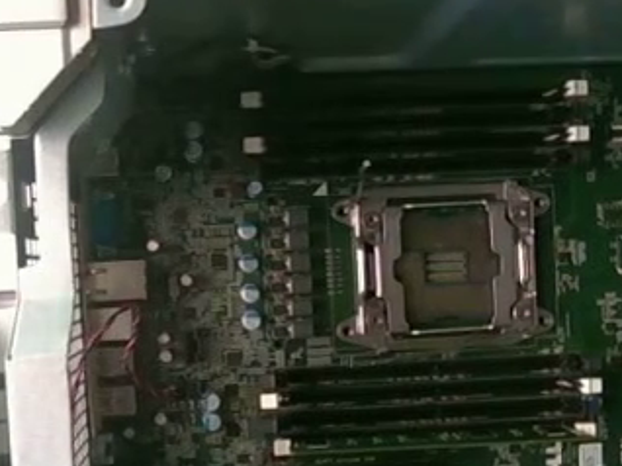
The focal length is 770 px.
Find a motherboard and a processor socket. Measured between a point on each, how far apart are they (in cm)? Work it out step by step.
Motherboard: pixel (421, 316), depth ≈ 35.9 cm
Processor socket: pixel (443, 251), depth ≈ 35.9 cm
Difference in the image plane ≈ 3.2 cm
Depth difference = 35.9 - 35.9 = 0.0 cm
Straight-line distance = √(difference in the image plane² + depth difference²) = √(3.2² + 0.0²) = 3.2 cm
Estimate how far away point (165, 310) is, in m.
0.35
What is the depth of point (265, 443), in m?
0.36
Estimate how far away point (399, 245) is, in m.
0.36
